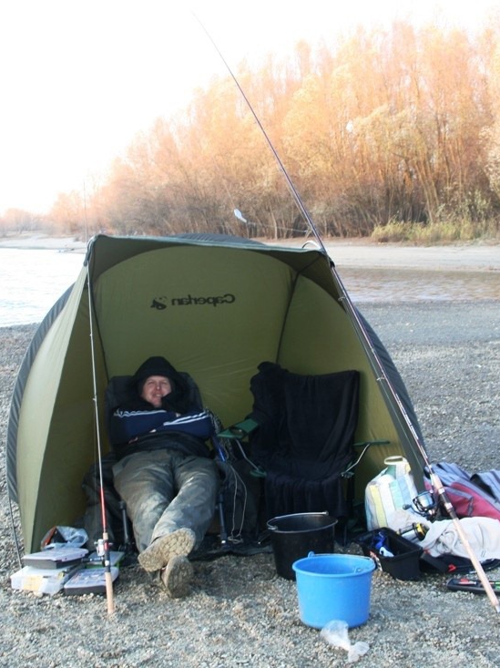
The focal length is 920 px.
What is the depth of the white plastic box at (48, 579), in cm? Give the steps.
Edges: (9, 578), (70, 578)
Physical size ≈ 26.0 cm
Size in the image = 70 − 9 = 61 px
Distance = focal length × physical size ÷ size in the image = 920 × 26.0 ÷ 61 = 392.1 cm
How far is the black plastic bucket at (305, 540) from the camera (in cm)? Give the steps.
Edges: (267, 530), (335, 530)
Physical size ≈ 29.5 cm
Size in the image = 335 − 267 = 68 px
Distance = focal length × physical size ÷ size in the image = 920 × 29.5 ÷ 68 = 399.1 cm
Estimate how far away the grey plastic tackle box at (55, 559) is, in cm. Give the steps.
Edges: (21, 561), (88, 554)
Physical size ≈ 29.7 cm
Size in the image = √((88 − 21)² + (561 − 554)²) = 67 px
Distance = focal length × physical size ÷ size in the image = 920 × 29.7 ÷ 67 = 407.8 cm
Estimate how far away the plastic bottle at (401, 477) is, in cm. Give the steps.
Edges: (391, 456), (412, 504)
Physical size ≈ 26.0 cm
Size in the image = √((412 − 391)² + (504 − 456)²) = 52 px
Distance = focal length × physical size ÷ size in the image = 920 × 26.0 ÷ 52 = 460.0 cm
